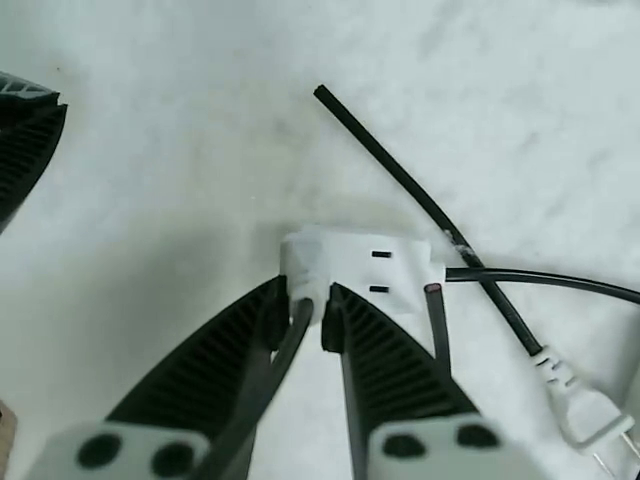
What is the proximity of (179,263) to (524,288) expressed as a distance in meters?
0.14

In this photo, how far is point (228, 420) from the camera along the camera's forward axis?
0.273 feet

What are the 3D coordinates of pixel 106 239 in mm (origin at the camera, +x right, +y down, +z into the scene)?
(-90, 0, 182)

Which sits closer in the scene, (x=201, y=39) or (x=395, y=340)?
(x=395, y=340)

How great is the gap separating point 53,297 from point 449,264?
160mm

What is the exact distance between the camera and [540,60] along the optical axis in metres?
0.18

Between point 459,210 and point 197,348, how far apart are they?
121 millimetres

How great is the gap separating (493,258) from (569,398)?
0.06m

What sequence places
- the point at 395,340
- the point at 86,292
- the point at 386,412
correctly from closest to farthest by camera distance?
the point at 386,412 < the point at 395,340 < the point at 86,292

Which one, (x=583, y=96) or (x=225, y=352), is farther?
(x=583, y=96)

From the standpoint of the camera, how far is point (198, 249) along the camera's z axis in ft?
0.60

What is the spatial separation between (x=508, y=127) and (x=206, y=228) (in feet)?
0.42

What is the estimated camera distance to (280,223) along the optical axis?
0.18 metres

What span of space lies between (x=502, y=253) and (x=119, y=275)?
15.5 cm

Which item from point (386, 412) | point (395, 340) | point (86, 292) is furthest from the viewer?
point (86, 292)

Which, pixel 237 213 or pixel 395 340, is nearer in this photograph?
pixel 395 340

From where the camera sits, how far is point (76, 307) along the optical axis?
7.16 inches

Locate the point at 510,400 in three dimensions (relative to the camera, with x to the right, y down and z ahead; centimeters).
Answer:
(7.3, 6.5, 18.5)

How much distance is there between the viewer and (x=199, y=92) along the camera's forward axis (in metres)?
0.18

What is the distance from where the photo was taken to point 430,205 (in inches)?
7.12

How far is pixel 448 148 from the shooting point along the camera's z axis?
18.3cm

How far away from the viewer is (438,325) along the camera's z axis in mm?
166

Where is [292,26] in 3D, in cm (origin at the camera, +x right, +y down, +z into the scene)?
(-1.5, -8.7, 18.3)
